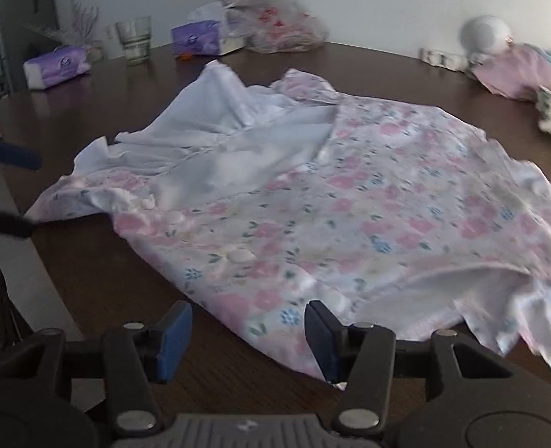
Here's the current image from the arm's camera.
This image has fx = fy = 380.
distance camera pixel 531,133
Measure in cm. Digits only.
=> 41.9
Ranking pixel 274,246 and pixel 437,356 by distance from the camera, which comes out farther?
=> pixel 274,246
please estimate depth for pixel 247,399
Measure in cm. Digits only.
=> 16.5
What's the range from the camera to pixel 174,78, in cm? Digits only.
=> 64.5
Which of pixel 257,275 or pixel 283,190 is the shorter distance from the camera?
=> pixel 257,275
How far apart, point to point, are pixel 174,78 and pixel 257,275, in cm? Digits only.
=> 55.4
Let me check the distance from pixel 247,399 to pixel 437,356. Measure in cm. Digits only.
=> 11.2
